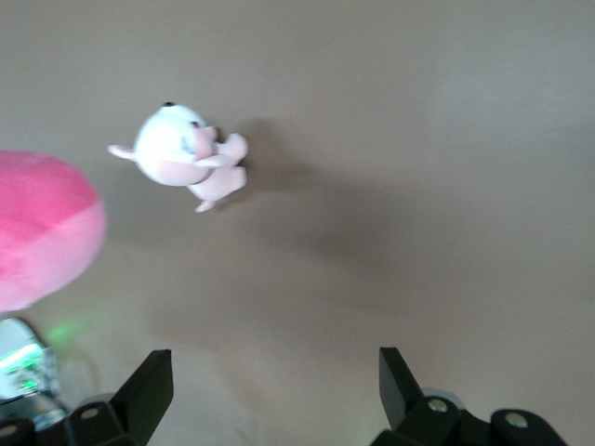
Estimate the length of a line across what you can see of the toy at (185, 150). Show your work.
Physical span: about 10.4 cm
Edge pixels: (163, 184), (205, 123)
Span in the image = sqrt((205 - 163)^2 + (184 - 123)^2) = 74 px
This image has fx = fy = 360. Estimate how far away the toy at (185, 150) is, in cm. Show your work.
Distance from the camera = focal length * physical span / span in the image = 360 * 10.4 / 74 = 50.6 cm
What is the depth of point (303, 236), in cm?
60.9
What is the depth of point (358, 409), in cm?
65.4
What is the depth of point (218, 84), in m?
0.595
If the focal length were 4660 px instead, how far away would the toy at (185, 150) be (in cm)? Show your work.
Distance from the camera = focal length * physical span / span in the image = 4660 * 10.4 / 74 = 654.9 cm
